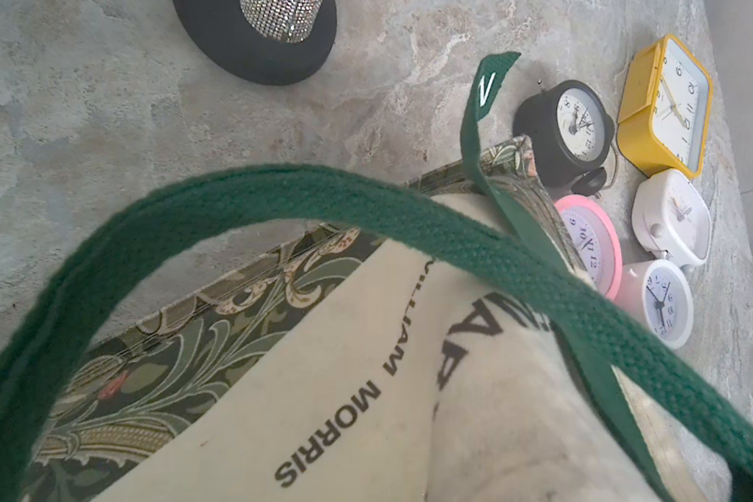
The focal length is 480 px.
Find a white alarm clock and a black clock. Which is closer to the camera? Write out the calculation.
White alarm clock: pixel (669, 210), depth ≈ 51.8 cm
Black clock: pixel (563, 120), depth ≈ 45.8 cm
Depths: 45.8 < 51.8
Closer to the camera: black clock
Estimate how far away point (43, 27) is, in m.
0.278
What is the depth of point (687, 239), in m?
0.524
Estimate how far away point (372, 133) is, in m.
0.378
